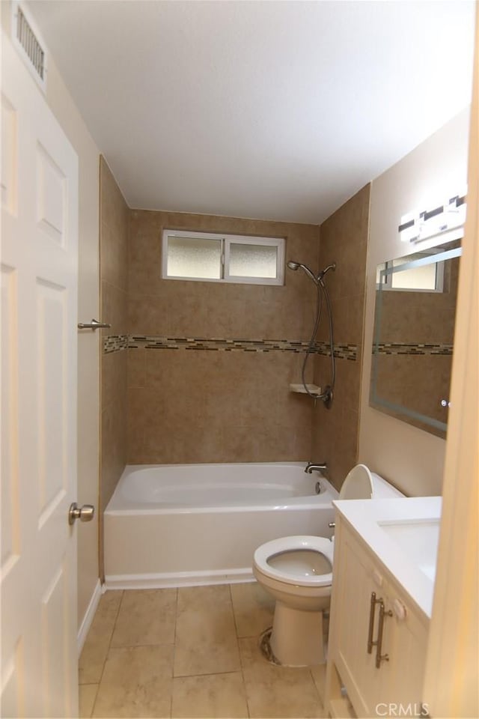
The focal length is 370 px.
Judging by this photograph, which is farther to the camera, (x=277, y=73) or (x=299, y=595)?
(x=299, y=595)

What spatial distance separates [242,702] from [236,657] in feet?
0.72

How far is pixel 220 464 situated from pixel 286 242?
6.33ft

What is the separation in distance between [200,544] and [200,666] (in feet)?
2.10

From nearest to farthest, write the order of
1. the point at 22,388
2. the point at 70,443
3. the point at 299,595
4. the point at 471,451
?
1. the point at 471,451
2. the point at 22,388
3. the point at 70,443
4. the point at 299,595

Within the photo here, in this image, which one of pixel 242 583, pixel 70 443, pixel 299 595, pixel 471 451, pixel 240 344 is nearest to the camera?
pixel 471 451

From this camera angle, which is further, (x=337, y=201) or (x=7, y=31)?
(x=337, y=201)

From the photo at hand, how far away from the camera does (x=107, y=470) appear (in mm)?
2236

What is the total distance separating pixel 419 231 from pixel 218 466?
2245mm

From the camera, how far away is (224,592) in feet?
7.07

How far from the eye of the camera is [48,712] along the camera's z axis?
0.89 m

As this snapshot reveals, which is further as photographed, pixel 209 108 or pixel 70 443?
pixel 209 108

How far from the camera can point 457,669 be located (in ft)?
1.81

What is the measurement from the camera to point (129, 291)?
2854 mm

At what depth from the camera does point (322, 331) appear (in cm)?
290

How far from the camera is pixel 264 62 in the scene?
1.25m

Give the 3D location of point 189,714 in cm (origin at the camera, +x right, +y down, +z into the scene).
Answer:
(-19, 139, 143)

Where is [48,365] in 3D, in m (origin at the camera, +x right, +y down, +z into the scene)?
(-0.47, 0.01, 0.90)

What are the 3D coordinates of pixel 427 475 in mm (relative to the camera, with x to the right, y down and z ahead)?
(839, 516, 1630)

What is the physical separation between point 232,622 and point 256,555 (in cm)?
45

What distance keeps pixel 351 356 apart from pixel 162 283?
1.55 meters

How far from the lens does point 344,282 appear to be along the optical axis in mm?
2514

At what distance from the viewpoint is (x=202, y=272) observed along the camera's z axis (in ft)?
9.96
